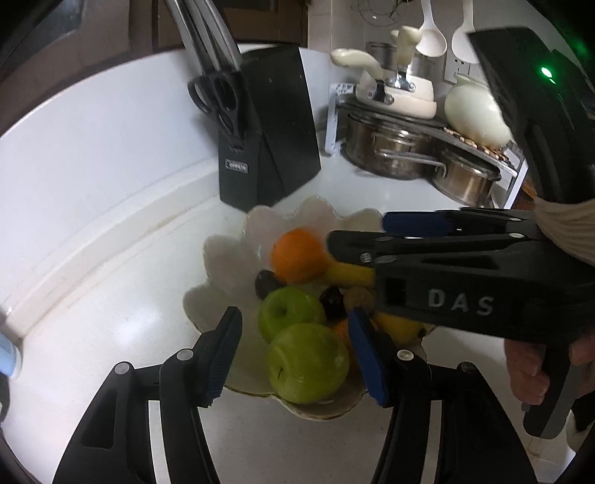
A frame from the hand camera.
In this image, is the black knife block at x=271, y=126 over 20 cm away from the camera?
yes
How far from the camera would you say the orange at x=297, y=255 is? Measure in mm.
174 mm
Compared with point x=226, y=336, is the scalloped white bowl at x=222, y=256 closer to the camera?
no
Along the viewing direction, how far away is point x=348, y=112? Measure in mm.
396 mm
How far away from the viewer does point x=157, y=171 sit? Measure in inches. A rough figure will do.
11 in
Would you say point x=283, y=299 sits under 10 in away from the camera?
yes
